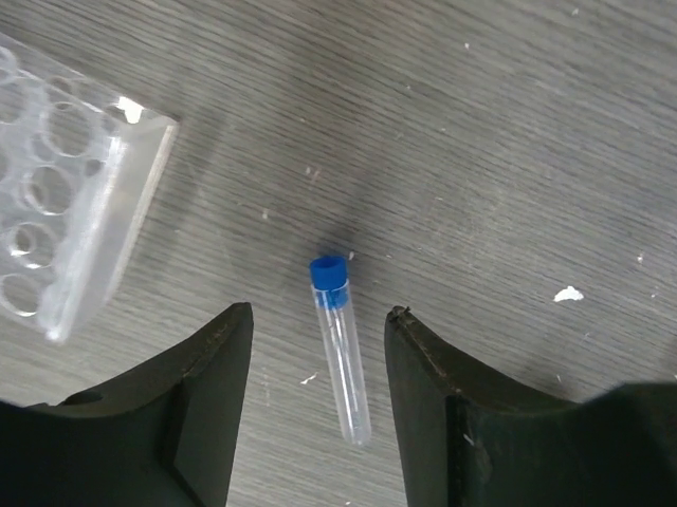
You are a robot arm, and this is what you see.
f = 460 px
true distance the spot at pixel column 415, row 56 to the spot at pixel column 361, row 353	0.11 metres.
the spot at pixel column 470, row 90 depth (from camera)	0.15 metres.
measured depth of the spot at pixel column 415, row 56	0.14 metres.
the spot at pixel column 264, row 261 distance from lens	0.17 metres.
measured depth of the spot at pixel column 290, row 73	0.15 metres.
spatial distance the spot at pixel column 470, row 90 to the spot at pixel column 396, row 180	0.04 metres.
